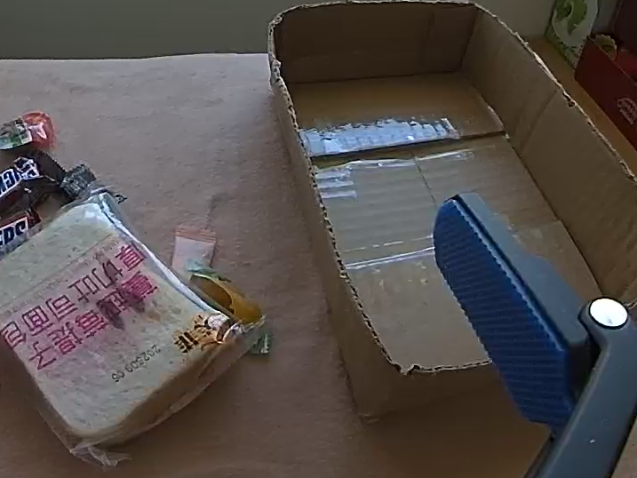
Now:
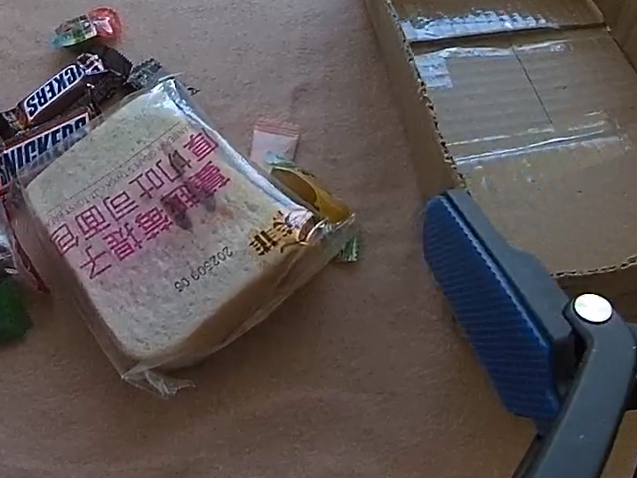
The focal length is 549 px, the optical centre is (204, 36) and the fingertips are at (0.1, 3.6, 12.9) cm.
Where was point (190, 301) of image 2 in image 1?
[124, 388]
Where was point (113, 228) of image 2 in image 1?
[56, 327]
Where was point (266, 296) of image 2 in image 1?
[189, 385]
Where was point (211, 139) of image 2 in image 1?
[140, 251]
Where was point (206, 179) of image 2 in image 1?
[136, 286]
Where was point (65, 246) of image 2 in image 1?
[13, 341]
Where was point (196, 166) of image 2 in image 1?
[127, 275]
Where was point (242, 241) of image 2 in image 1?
[168, 339]
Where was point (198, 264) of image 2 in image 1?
[130, 358]
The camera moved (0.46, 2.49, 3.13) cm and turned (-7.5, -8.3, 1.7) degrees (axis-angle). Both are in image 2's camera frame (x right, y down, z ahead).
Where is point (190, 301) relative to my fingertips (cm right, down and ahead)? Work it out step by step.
In image 1: (124, 388)
Lens distortion: too large to triangulate
Depth by eye ≈ 16.7 cm
Right of the camera ≈ -0.4 cm
Down from the camera ≈ 8.8 cm
Offset = (right, down, depth) - fingertips = (-0.4, 8.8, 16.7) - (0.1, 3.6, 12.9) = (-0.5, 5.2, 3.8) cm
Is that point where the fingertips would close? no
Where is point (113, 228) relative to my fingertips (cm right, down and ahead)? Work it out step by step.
In image 1: (56, 327)
Lens distortion: too large to triangulate
Depth by eye ≈ 19.0 cm
Right of the camera ≈ -3.3 cm
Down from the camera ≈ 7.0 cm
Offset = (right, down, depth) - fingertips = (-3.3, 7.0, 19.0) - (0.1, 3.6, 12.9) = (-3.4, 3.4, 6.1) cm
Is that point where the fingertips would close? no
